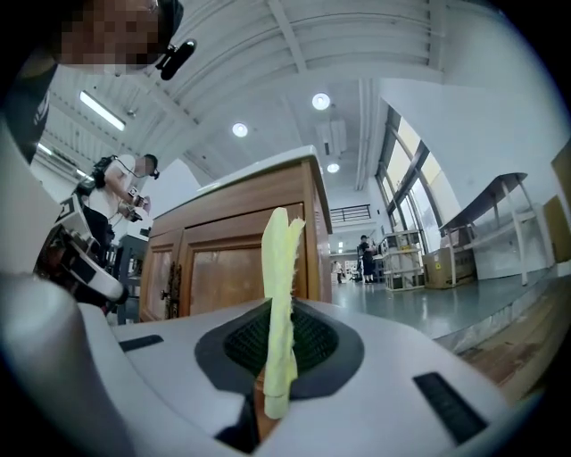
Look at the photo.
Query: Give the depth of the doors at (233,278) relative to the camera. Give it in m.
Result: 0.18 meters
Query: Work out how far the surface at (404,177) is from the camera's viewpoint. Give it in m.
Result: 2.85 meters
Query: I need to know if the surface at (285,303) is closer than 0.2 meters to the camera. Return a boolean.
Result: True
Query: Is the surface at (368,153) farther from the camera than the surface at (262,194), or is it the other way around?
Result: The surface at (368,153)
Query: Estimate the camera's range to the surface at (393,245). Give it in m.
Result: 1.76 meters
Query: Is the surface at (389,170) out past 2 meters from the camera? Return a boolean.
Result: True
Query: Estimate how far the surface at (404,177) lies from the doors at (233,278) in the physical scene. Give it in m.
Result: 4.59 meters
